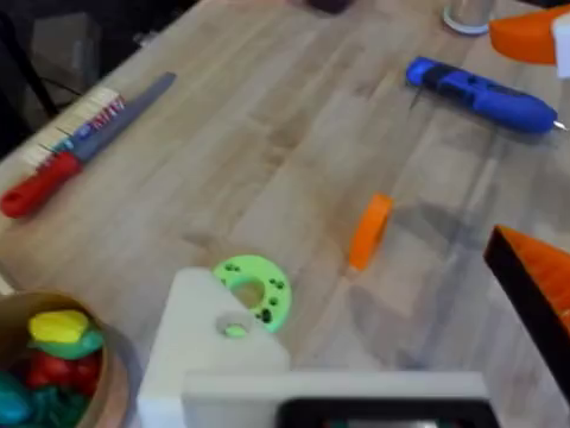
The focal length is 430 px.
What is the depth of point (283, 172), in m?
0.550
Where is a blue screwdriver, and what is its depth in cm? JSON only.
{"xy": [520, 112], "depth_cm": 56.3}
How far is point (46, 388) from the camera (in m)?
0.334
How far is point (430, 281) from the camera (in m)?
0.467
